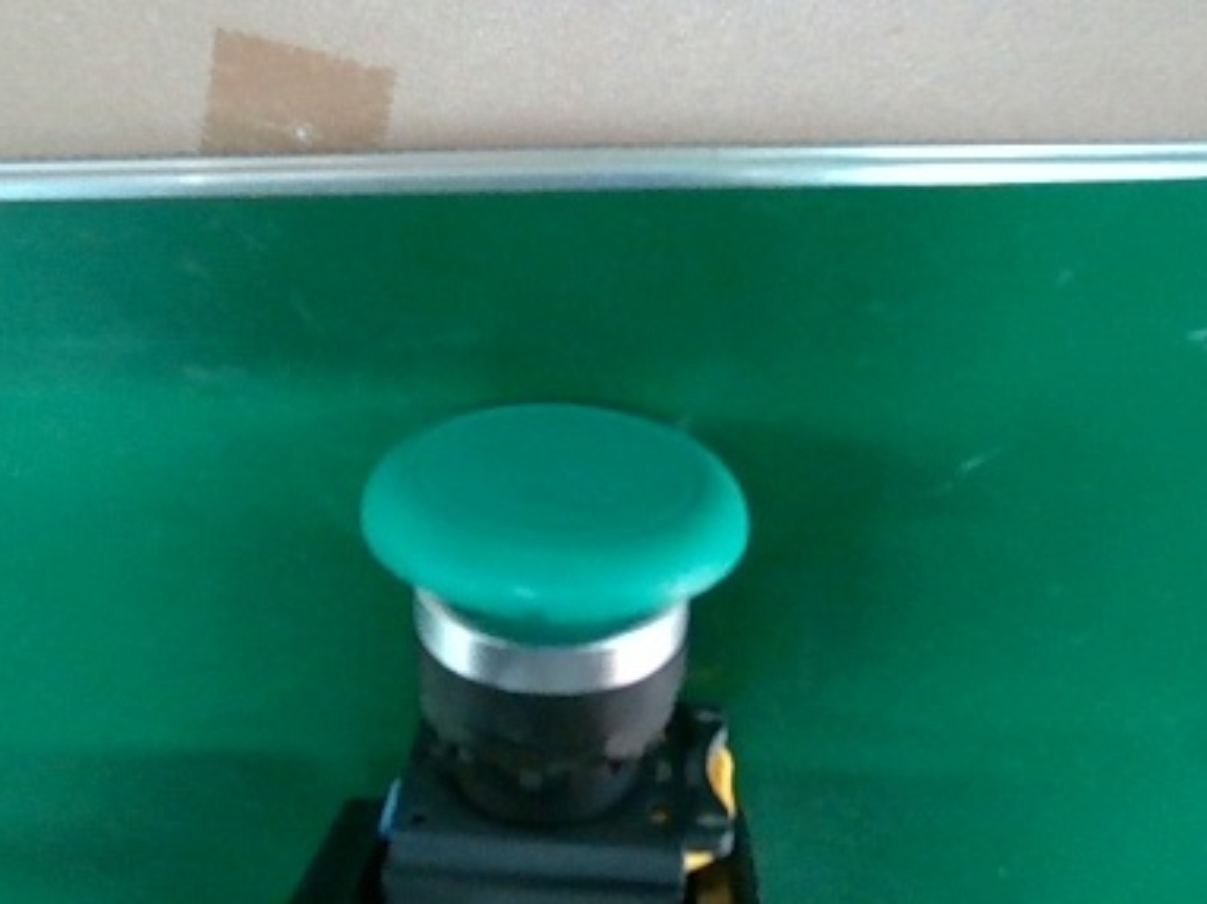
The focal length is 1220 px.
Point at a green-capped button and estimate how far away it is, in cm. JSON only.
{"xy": [553, 521], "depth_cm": 12.3}
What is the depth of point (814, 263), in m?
0.13
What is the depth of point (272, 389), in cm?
13.7
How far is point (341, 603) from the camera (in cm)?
14.6
